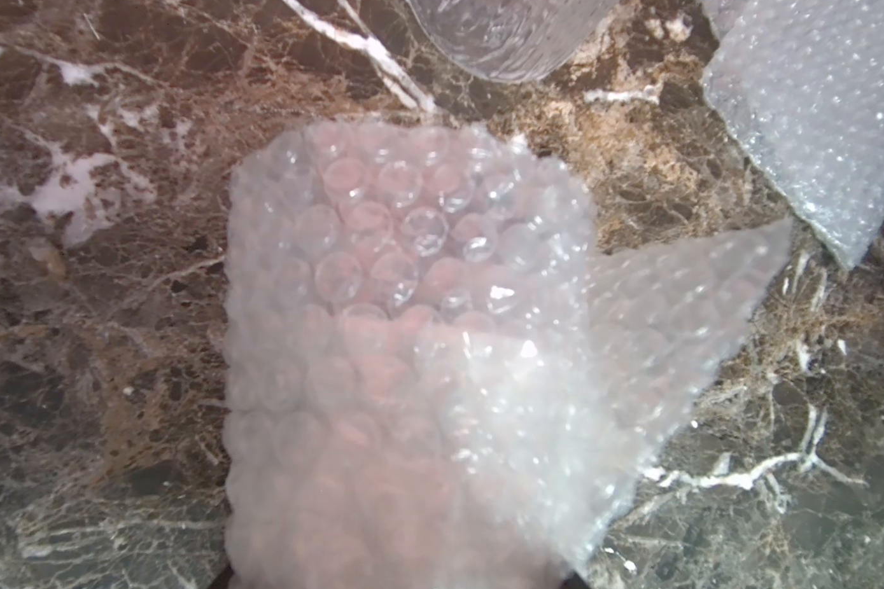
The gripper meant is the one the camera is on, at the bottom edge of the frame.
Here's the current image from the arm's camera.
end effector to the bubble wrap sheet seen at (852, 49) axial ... 19.6 cm
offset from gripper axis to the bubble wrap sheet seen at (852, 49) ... right 23.7 cm, up 11.2 cm
